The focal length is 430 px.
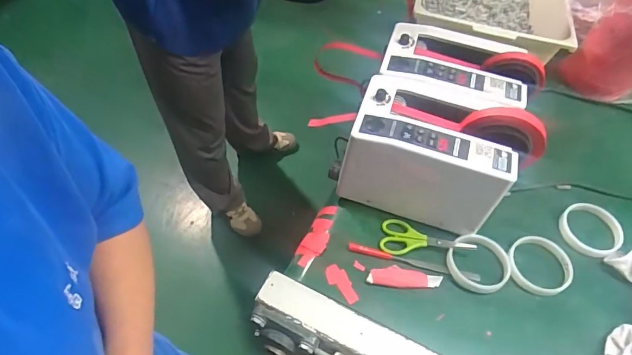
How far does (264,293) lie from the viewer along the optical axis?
1.808 feet

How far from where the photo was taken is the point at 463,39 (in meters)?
0.670

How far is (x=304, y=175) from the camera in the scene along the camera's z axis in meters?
2.149

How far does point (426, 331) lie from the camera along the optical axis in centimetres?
54.0

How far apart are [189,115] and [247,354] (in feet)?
2.310

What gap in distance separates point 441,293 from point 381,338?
0.358 ft

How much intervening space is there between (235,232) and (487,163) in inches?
40.75

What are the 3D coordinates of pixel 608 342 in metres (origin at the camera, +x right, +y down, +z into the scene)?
(0.368, 0.208, 0.535)

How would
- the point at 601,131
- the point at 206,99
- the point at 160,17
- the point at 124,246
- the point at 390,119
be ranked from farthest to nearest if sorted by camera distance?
1. the point at 206,99
2. the point at 160,17
3. the point at 601,131
4. the point at 390,119
5. the point at 124,246

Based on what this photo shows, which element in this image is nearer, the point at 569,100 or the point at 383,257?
the point at 383,257

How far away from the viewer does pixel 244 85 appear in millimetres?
1276

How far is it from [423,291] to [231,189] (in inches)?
36.15

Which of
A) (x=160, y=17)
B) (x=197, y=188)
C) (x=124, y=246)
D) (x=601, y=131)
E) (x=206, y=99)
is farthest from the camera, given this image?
(x=197, y=188)

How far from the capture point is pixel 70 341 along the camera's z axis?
238 mm

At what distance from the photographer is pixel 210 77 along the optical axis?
3.365ft

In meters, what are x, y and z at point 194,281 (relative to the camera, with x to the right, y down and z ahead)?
(-0.386, 0.333, 1.353)

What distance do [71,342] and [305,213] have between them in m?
1.282

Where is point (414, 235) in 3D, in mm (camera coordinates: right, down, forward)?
(140, 83, 605)

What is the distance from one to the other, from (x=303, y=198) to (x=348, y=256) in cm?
97.2

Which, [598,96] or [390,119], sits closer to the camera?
[390,119]

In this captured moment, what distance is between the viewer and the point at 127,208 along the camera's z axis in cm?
37.7

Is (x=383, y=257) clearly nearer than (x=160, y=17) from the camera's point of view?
Yes

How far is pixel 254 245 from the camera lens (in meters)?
1.412
